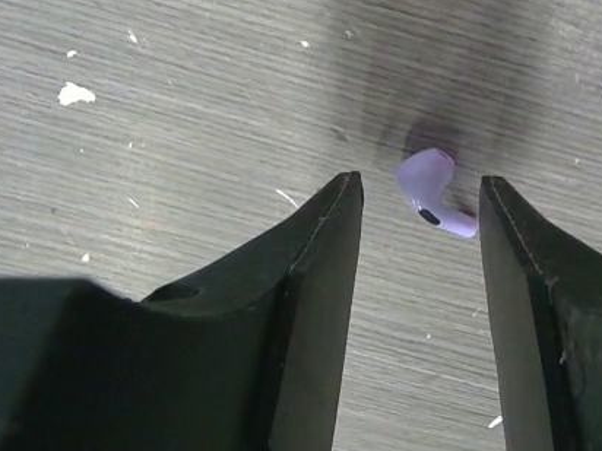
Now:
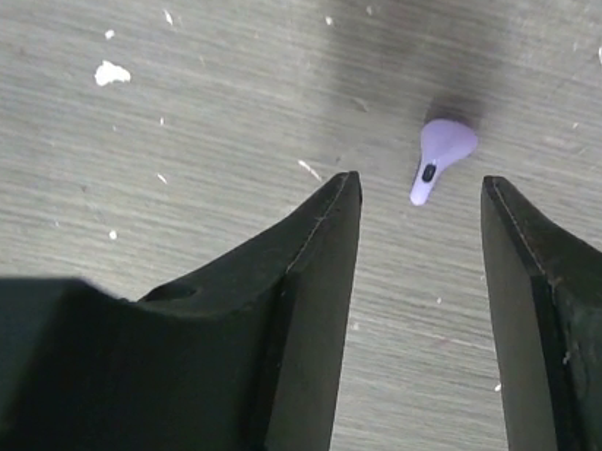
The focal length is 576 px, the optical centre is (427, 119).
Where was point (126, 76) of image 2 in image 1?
[91, 97]
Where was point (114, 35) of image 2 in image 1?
[76, 55]
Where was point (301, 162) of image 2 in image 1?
[279, 191]
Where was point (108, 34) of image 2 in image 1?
[70, 53]
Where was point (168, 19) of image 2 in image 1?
[133, 39]
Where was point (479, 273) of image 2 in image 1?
[471, 310]
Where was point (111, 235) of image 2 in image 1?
[84, 258]
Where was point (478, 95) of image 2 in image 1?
[469, 126]
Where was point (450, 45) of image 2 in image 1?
[438, 73]
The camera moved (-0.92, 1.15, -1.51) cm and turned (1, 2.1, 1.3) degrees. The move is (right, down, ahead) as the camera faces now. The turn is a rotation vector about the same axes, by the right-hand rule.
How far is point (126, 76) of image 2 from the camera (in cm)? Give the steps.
Same point in image 1: (91, 97)
Lens distortion: small
With the camera's turn undone = (91, 97) rotated by (-1, -2.1, -1.3) degrees = (62, 115)
Shift in x = 62 − 126 = -64 px
Pixels from centre = 62 − 427 = -365 px
Depth = (focal length × move right − pixels from centre × move ahead) / shift = (576 × (-0.92) − (-365) × (-1.51)) / (-64) = (-529.92 − 551.15) / (-64) = -1081.07 / (-64) = 16.9 cm
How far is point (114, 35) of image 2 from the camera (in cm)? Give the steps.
Same point in image 1: (76, 55)
Lens distortion: small
With the camera's turn undone = (76, 55) rotated by (-1, -2.1, -1.3) degrees = (46, 72)
Shift in x = 46 − 114 = -68 px
Pixels from centre = 46 − 427 = -381 px
Depth = (focal length × move right − pixels from centre × move ahead) / shift = (576 × (-0.92) − (-381) × (-1.51)) / (-68) = (-529.92 − 575.31) / (-68) = -1105.23 / (-68) = 16.3 cm
